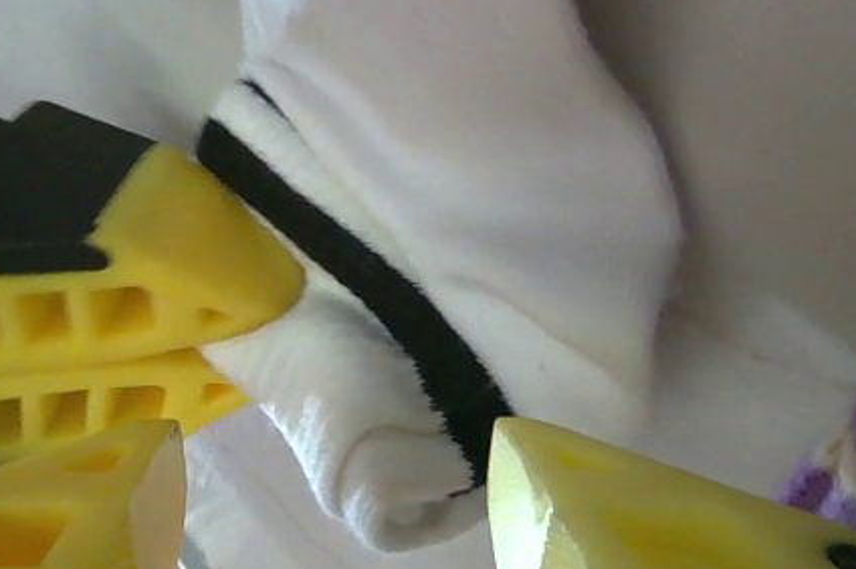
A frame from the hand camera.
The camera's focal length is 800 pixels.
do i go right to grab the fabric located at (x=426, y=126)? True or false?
True.
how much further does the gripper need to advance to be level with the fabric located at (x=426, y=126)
4.9 cm.
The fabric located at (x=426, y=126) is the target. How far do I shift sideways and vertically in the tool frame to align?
1.4 cm right / 2.2 cm up.
